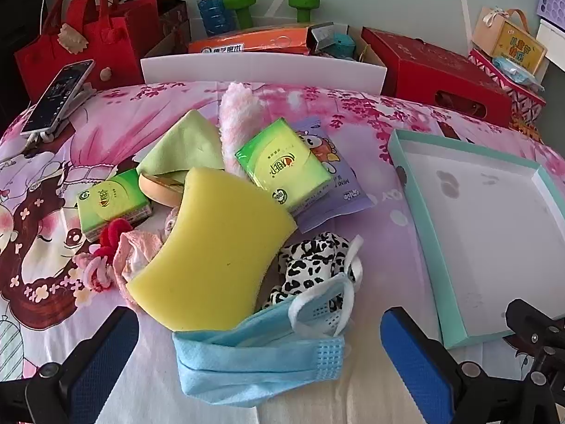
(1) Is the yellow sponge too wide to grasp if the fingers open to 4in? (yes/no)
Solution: no
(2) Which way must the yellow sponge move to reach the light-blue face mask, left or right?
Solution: right
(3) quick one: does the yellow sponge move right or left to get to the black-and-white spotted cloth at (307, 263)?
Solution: right
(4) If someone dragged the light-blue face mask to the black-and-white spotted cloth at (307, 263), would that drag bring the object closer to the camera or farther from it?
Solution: farther
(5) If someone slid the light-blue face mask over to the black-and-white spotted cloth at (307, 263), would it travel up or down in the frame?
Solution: up
